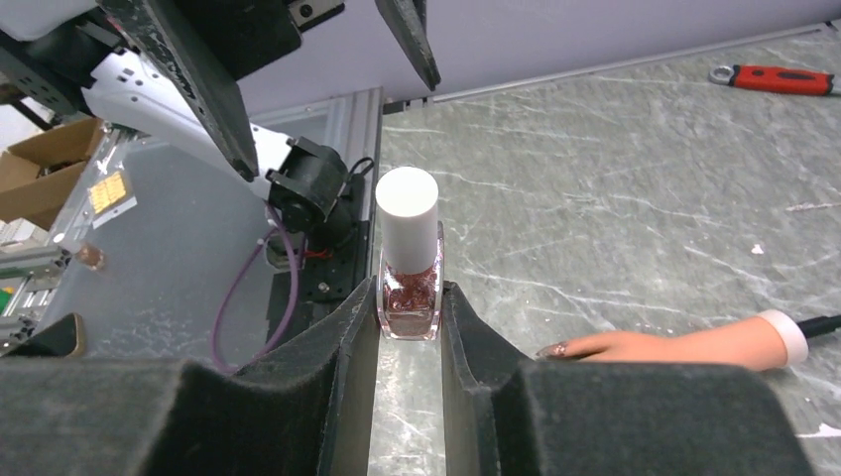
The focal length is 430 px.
Please work out how wide the white cap at column 407, row 187 is. (in mm)
Answer: 15 mm.
What's the depth of the white cap at column 407, row 187 in this frame?
A. 72 mm
B. 107 mm
Answer: B
What distance is the polish bottle at column 410, row 275 from the camera at?
A. 206 mm
B. 334 mm
C. 127 mm
D. 78 mm
Answer: C
